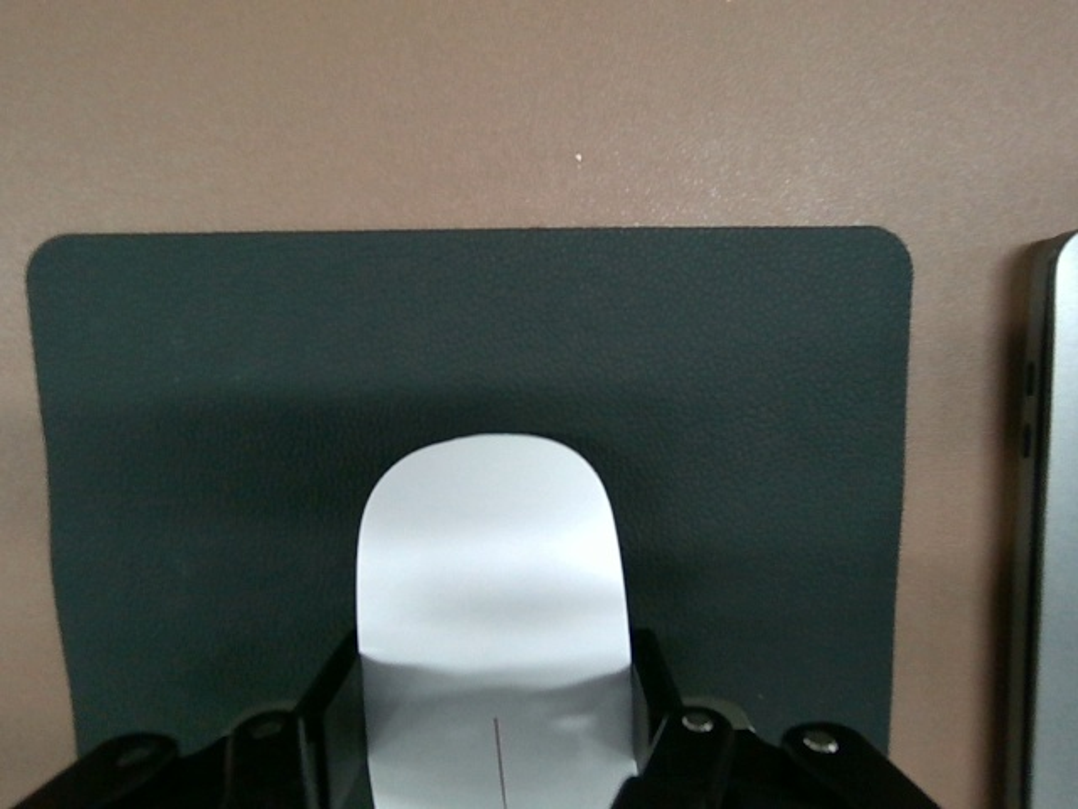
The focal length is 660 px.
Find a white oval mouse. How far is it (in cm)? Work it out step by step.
Pixel: (492, 616)
Edges: (357, 627), (627, 619)
Size in pixels = √((627 - 357)² + (627 - 619)²) = 270 px
Actual size ≈ 5.9 cm
Distance from the camera = focal length × actual size / size in pixels = 660 × 5.9 / 270 = 14.4 cm
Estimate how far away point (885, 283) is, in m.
0.15
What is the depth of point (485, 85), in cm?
14.7
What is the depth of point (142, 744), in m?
0.11
